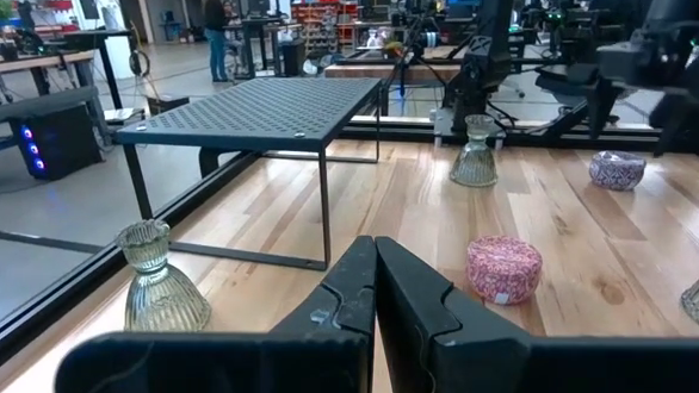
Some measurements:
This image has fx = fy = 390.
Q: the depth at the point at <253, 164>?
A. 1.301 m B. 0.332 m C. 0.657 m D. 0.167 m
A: C. 0.657 m
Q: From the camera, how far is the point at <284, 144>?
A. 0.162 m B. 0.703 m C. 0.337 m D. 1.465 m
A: C. 0.337 m
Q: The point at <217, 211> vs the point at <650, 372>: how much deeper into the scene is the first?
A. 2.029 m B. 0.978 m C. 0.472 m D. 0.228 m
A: C. 0.472 m
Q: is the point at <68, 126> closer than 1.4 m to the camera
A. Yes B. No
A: B. No
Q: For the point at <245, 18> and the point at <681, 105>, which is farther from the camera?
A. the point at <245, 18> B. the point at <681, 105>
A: A. the point at <245, 18>
